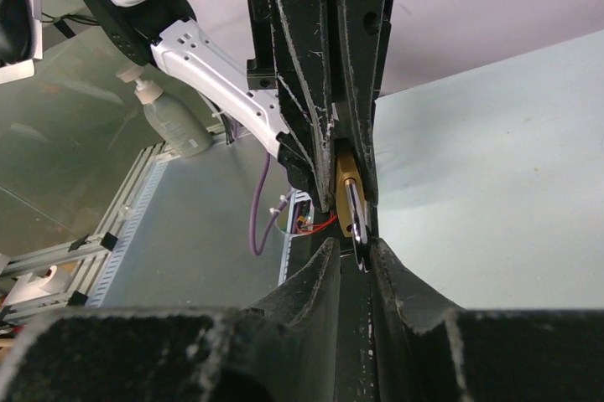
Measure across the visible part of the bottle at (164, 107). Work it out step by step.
Real size: about 7.4 cm
Endpoints: (149, 122), (176, 97)
Size in pixels = sqrt((176 - 149)^2 + (122 - 97)^2) = 37 px
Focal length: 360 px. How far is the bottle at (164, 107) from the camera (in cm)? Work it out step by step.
Depth = focal length * real size / size in pixels = 360 * 7.4 / 37 = 72.0 cm
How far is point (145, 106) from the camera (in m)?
0.699
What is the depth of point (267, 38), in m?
0.189
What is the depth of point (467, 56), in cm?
70.7
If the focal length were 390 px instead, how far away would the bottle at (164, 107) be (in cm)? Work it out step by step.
Depth = focal length * real size / size in pixels = 390 * 7.4 / 37 = 78.0 cm
